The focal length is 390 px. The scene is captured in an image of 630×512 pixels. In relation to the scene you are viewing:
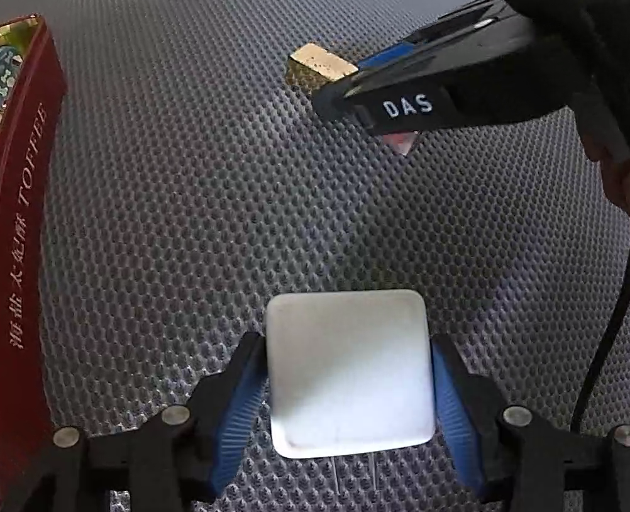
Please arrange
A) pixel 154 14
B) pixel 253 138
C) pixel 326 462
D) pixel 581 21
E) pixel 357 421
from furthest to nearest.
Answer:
pixel 154 14, pixel 253 138, pixel 326 462, pixel 357 421, pixel 581 21

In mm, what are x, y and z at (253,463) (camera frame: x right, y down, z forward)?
(-22, 70, 116)

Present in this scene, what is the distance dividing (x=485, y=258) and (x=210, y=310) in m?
0.117

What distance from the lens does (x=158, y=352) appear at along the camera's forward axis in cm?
12.7

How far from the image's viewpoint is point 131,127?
163 millimetres

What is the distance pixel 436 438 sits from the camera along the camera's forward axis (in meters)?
0.126

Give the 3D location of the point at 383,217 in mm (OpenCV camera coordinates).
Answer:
(29, -16, 161)

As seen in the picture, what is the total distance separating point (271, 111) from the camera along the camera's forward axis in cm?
17.6

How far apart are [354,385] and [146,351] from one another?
75mm

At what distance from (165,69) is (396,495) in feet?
0.735

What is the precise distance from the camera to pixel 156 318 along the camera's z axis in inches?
5.21

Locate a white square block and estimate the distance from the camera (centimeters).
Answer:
[350,370], 10.1 centimeters

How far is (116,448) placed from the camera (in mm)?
68

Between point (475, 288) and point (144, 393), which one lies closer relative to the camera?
point (144, 393)

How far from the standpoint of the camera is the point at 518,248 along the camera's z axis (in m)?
0.165

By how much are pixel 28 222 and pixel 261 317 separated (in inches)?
4.09

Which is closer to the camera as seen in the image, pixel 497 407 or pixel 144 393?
pixel 497 407

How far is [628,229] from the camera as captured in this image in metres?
0.187
